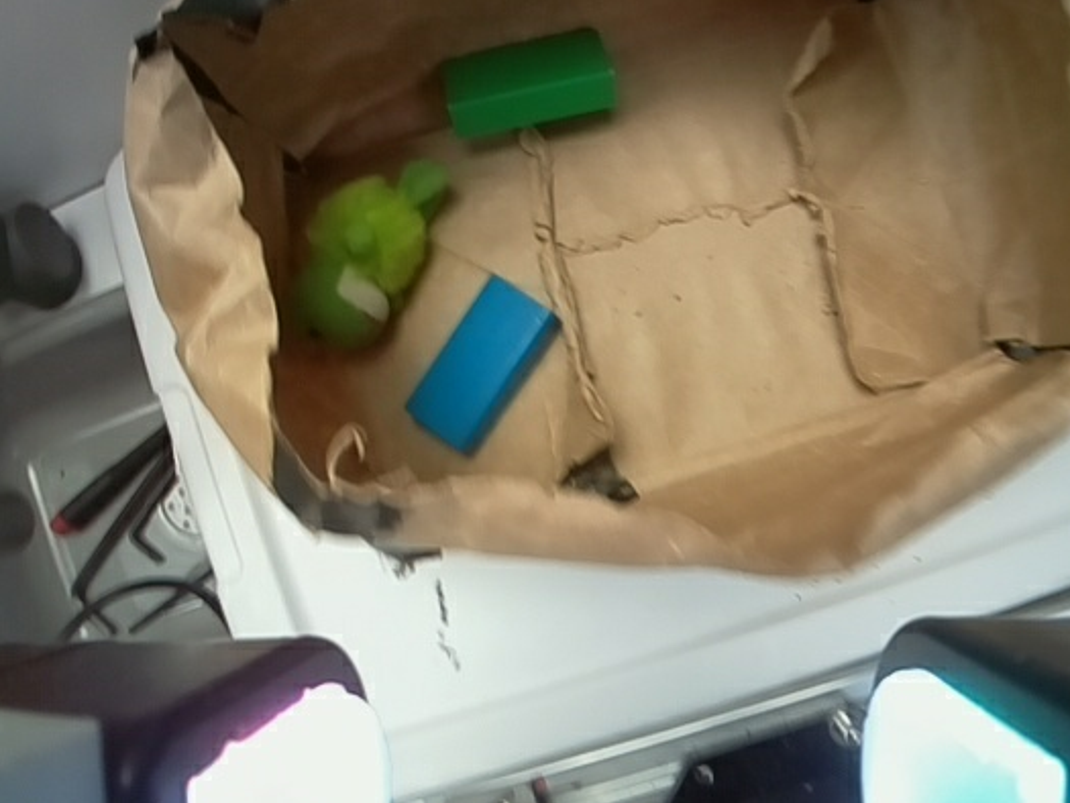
**Question:** Tell me the distance from the viewpoint to the bag at pixel (210, 296). Give it in cm.
**Answer:** 15.3cm

**Question:** longest dimension the blue block at pixel (482, 361)
Give it in cm.
**Answer:** 6.5cm

**Question:** Quick one: depth of the metal rail at pixel (616, 781) (cm)?
**Answer:** 27.8cm

**Question:** Work out how far the blue block at pixel (482, 361) is from the camera's viewpoint. Give it in cm.
**Answer:** 25.8cm

**Question:** Would you mind estimating how wide the blue block at pixel (482, 361) is (cm)?
**Answer:** 3.4cm

